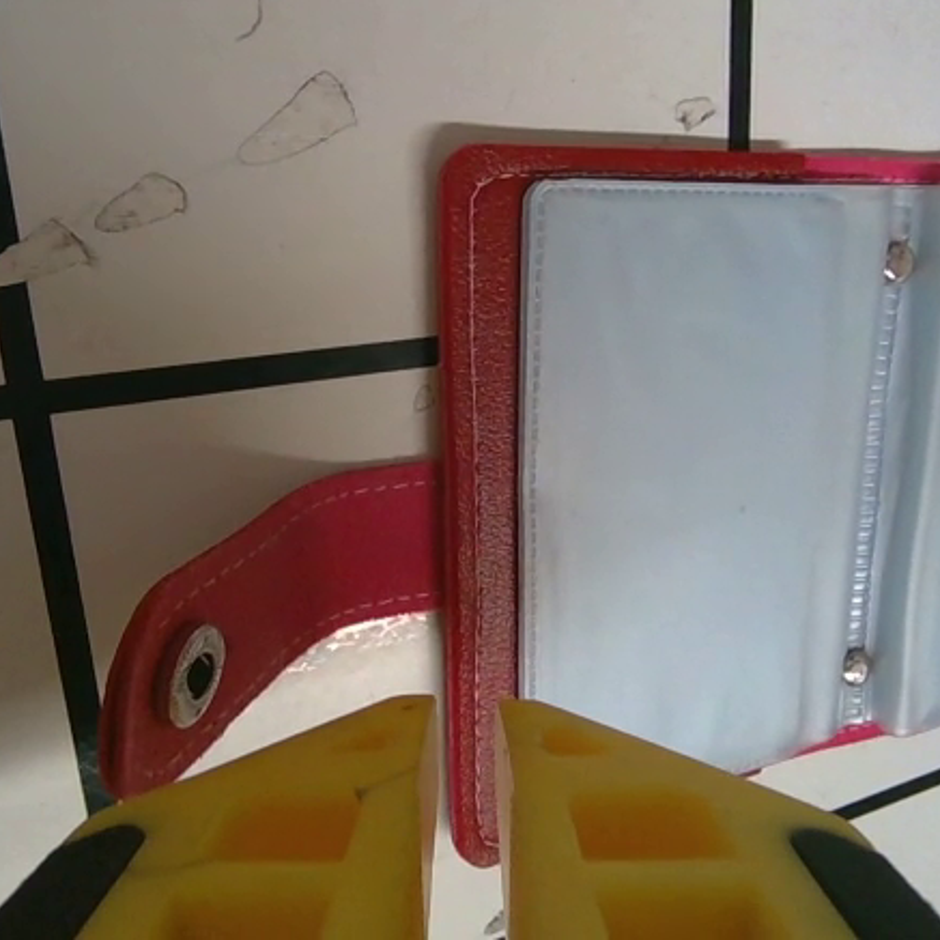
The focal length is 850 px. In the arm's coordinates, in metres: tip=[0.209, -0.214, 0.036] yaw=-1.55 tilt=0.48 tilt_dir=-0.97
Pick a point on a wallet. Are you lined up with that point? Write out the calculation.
Wallet: at (786, 487)
Going straight down, the gripper lands at: (383, 635)
Error right in the picture ≈ 0.063 m
Error up in the picture ≈ 0.017 m
Picture right, in the arm's axes = (cos(yaw), sin(yaw)) = (cos(-1.55), sin(-1.55)) = (0.021, -1.000)
Picture up, in the arm's axes = (-sin(yaw), cos(yaw)) = (1.000, 0.021)
Move = error right · picture right + error up · picture up = 0.063 · (0.021, -1.000) + 0.017 · (1.000, 0.021) = (0.018, -0.063) m
Target = tip + move = (0.209, -0.214) + (0.018, -0.063) = (0.227, -0.277) m
Length of the move = √(0.018² + (-0.063)²) = 0.066 m
Lined up (within 0.02 m)? 0.066 ≥ 0.02, so no
